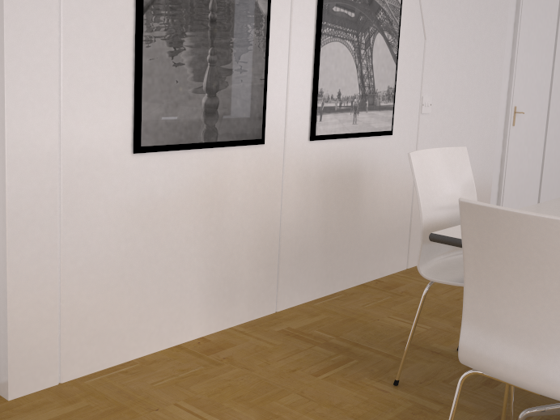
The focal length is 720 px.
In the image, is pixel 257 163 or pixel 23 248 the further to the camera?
pixel 257 163

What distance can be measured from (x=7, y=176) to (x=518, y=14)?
4.53 m

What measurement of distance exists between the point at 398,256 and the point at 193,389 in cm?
214

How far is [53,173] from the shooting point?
8.44 feet

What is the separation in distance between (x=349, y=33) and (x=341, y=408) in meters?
1.98

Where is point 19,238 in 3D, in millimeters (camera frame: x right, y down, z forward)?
(-927, 101, 2514)

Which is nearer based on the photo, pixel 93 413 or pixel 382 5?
pixel 93 413

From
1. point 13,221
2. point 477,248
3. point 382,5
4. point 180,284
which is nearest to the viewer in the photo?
point 477,248

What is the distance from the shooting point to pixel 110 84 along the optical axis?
2.70m

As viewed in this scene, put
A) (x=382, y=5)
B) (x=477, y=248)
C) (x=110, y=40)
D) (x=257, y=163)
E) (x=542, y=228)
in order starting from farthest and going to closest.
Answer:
(x=382, y=5)
(x=257, y=163)
(x=110, y=40)
(x=477, y=248)
(x=542, y=228)

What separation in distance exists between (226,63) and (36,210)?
108cm

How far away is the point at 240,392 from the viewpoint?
9.12 feet

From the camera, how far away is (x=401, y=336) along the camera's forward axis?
3.49 m

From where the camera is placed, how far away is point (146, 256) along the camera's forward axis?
9.78 feet

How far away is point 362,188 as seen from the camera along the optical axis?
415 centimetres

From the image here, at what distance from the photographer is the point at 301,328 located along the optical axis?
350 cm

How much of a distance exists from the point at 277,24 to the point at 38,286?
5.38 feet

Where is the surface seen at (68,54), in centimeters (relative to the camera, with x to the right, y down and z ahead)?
(-77, -56, 254)

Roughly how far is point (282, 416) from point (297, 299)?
1.25 m

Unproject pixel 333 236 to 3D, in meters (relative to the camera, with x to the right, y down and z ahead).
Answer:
(0.29, 0.15, 4.00)

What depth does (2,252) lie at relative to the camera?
250 centimetres

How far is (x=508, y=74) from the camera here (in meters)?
5.79

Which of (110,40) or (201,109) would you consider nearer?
(110,40)
